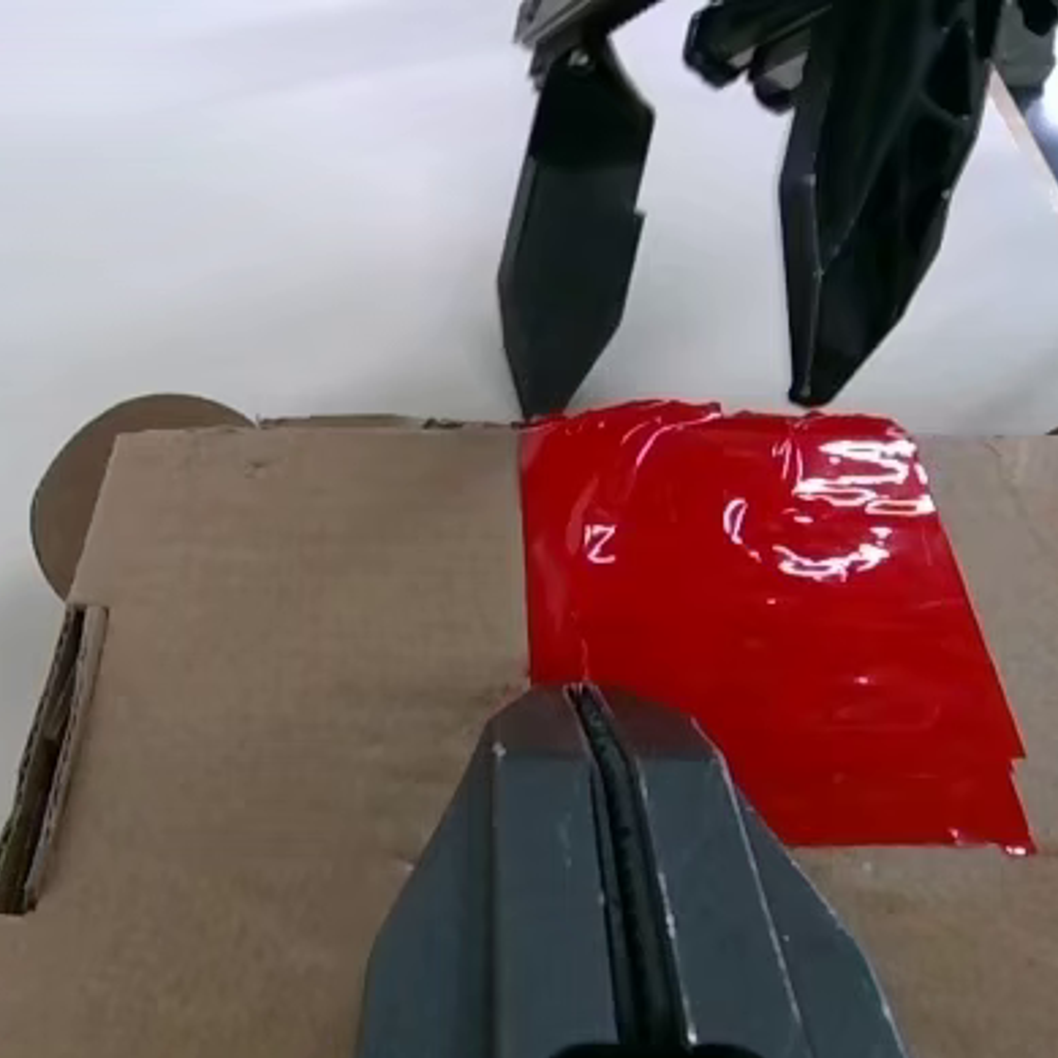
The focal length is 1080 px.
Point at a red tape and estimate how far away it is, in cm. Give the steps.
Location: (743, 569)
Edges: (529, 626), (977, 626)
Size in pixels = 977 - 529 = 448 px
Physical size ≈ 4.7 cm
Distance from the camera = focal length · physical size / size in pixels = 1080 · 4.7 / 448 = 11.3 cm
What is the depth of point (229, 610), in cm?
11.5
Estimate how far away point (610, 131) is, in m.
0.180
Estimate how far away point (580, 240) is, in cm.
18.5
